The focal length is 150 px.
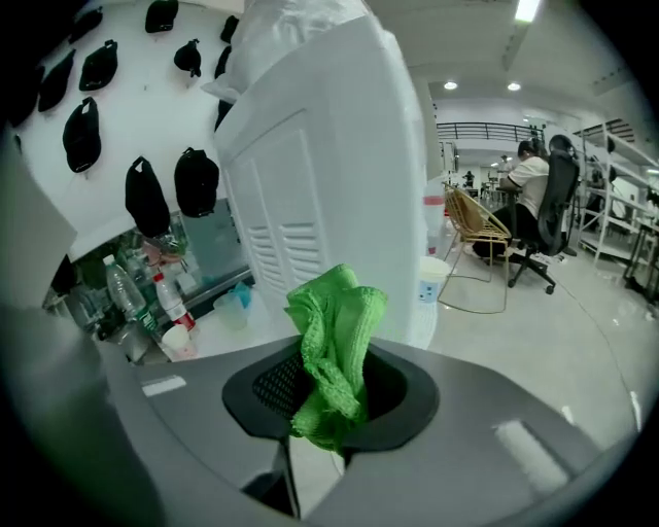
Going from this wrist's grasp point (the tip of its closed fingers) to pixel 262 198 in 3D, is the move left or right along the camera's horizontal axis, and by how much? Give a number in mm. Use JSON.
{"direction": "left", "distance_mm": 76}

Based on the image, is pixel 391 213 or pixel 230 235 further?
pixel 230 235

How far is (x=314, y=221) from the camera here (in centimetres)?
14.3

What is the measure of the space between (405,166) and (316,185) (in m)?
0.07

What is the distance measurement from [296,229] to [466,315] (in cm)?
104.9

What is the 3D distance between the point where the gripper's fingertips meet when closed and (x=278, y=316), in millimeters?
214

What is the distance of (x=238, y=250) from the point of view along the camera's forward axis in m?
0.70

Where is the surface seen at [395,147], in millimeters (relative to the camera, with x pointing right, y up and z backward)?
(41, 71, -82)

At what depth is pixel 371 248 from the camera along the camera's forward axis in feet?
0.41

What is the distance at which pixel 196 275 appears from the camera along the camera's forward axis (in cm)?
56.6

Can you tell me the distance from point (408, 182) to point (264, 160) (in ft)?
0.47

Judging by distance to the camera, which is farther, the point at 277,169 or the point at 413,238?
the point at 277,169

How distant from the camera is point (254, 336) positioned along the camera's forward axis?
1.281ft

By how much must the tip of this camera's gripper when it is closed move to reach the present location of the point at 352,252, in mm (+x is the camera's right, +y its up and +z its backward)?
(26, 60, -29)

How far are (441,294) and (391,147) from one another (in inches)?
44.72

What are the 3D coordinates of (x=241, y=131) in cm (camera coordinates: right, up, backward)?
(-11.0, 15.8, -14.2)

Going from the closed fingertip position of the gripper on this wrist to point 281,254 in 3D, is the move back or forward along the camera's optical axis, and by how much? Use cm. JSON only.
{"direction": "forward", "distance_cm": 8.8}

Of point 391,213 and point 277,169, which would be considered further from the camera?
point 277,169

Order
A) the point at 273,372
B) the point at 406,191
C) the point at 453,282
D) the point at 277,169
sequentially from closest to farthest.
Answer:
the point at 273,372 → the point at 406,191 → the point at 277,169 → the point at 453,282

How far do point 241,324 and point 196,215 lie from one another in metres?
0.43

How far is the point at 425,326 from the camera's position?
25.4cm

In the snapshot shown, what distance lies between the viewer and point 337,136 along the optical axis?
96mm

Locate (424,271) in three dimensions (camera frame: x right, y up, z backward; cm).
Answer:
(17.3, -2.1, -26.3)

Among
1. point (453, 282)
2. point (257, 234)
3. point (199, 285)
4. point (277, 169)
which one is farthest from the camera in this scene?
point (453, 282)

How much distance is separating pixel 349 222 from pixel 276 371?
11.2cm

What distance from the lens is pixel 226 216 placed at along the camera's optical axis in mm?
623

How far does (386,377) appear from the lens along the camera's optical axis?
63 mm
